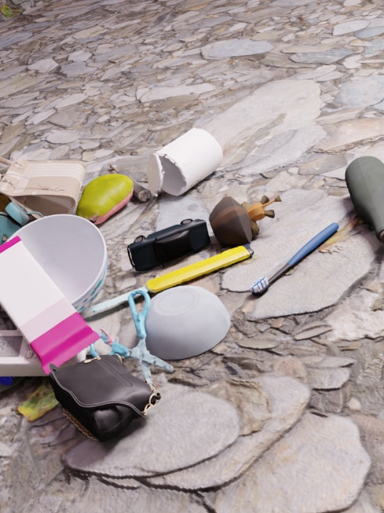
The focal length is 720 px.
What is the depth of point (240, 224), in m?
0.918
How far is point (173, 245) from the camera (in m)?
0.929
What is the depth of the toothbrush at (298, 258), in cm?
87.6
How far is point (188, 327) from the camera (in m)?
0.785
